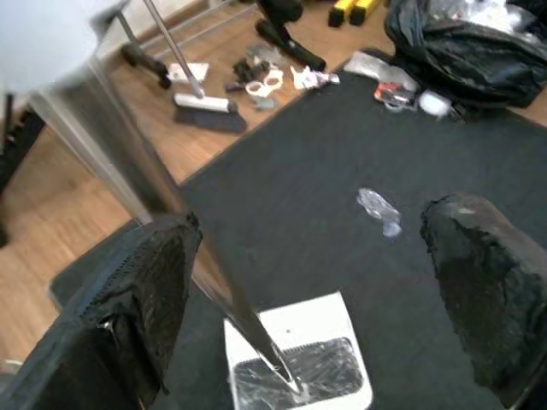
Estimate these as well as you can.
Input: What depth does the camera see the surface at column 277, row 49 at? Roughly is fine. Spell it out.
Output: one hundred twenty-eight centimetres
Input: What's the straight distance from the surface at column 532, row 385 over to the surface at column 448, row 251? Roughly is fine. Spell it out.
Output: three centimetres
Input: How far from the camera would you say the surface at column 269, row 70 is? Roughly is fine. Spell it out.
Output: one hundred twenty-two centimetres
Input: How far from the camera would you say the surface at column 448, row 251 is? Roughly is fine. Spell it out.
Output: nine centimetres
